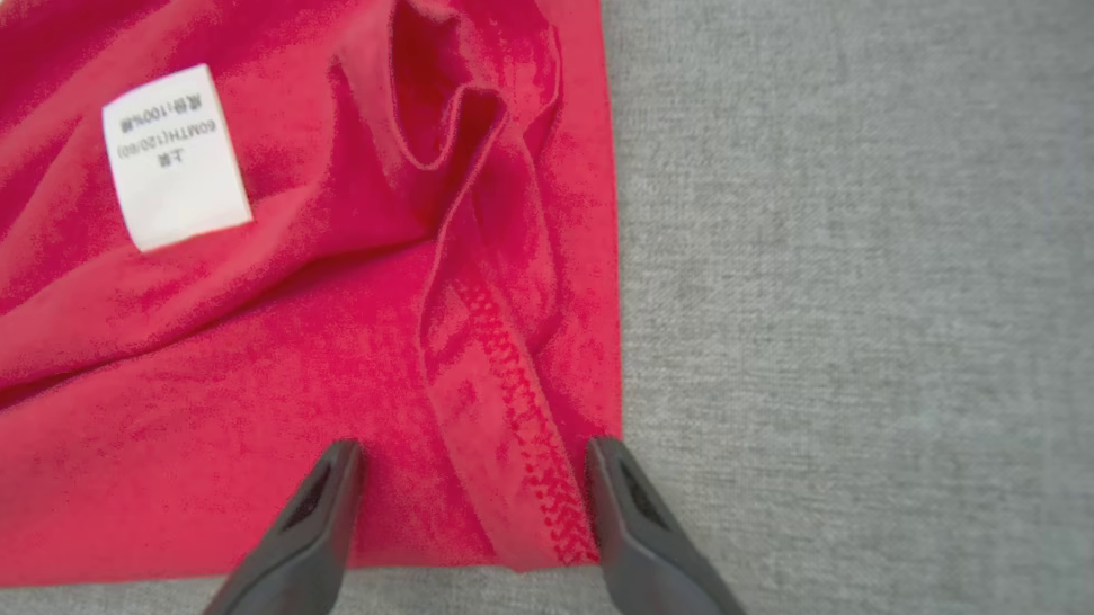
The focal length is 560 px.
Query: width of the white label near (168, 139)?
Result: About 2.6 cm
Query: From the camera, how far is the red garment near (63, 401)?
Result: About 12.4 cm
